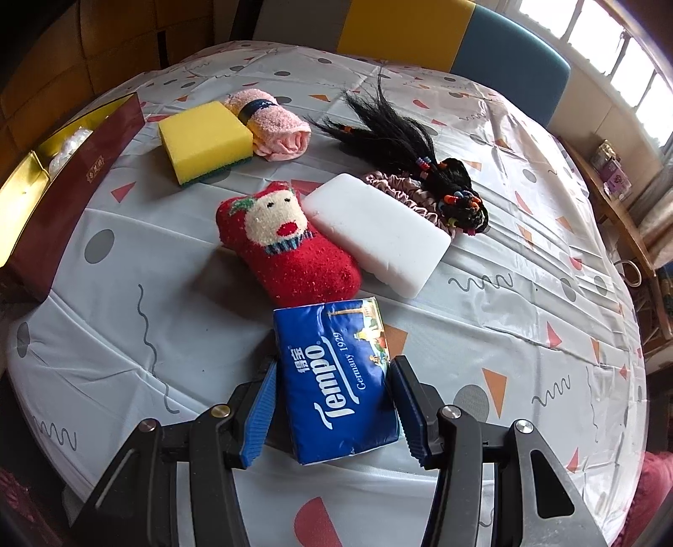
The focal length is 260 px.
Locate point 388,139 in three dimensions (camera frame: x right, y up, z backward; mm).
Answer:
(49, 139, -199)

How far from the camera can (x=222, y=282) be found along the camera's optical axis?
147 mm

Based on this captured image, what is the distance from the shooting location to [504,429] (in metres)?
0.069

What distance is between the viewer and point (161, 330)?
126 mm

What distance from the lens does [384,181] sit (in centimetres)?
18.5

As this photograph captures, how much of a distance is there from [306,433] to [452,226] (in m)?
0.176

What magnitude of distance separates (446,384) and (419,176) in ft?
0.558

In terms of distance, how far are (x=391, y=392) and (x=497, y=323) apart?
4.56 inches

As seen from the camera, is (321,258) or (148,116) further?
(148,116)

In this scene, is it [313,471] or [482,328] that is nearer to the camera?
[313,471]

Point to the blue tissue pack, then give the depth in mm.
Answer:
(336, 381), 107 mm

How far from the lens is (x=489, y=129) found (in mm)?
321

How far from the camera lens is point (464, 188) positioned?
0.612ft

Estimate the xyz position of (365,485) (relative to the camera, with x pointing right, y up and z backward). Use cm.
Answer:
(1.6, -9.9, -10.7)

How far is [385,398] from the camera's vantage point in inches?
4.17

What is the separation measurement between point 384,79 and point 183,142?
472 millimetres

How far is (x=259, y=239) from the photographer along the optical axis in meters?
0.124

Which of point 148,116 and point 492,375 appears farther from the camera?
point 148,116
